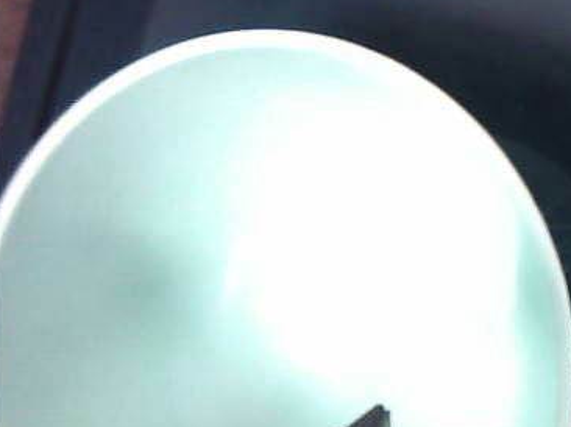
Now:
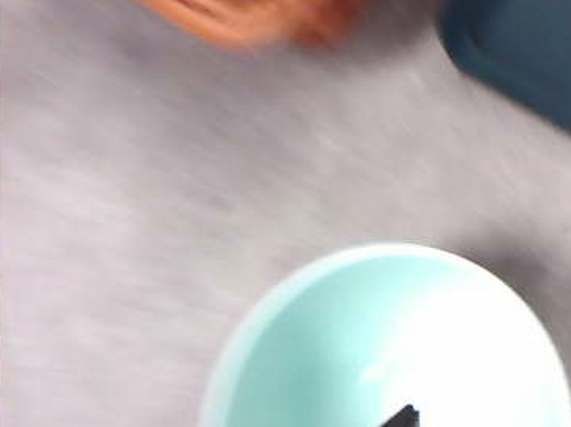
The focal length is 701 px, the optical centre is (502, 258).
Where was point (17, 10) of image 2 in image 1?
out of view
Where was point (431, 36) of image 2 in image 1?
out of view
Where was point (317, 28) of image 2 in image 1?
out of view
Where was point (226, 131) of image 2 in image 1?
out of view
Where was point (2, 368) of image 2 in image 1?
out of view
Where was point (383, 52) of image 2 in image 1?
out of view
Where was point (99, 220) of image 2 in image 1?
out of view
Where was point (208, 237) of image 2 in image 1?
out of view
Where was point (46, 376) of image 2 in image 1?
out of view
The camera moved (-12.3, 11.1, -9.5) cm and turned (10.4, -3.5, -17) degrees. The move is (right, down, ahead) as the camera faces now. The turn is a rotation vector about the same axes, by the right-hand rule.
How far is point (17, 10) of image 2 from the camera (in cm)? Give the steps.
In image 1: out of view, so can't triangulate
Depth by eye ≈ 37.6 cm
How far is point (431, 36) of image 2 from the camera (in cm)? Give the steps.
In image 1: out of view, so can't triangulate
Depth by eye ≈ 31.1 cm
